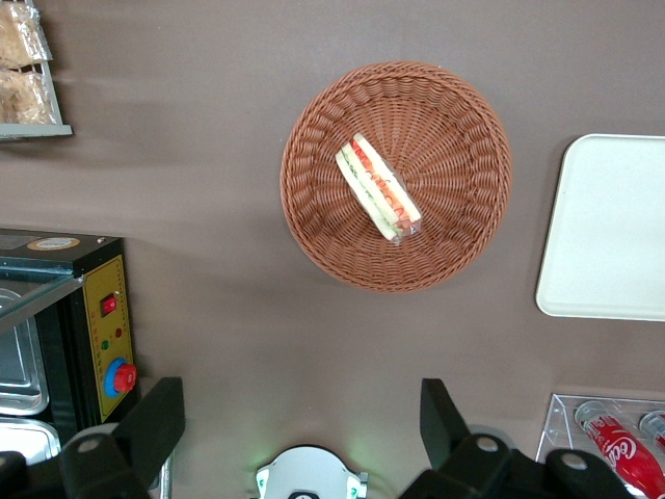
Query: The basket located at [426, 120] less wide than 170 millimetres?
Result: Nope.
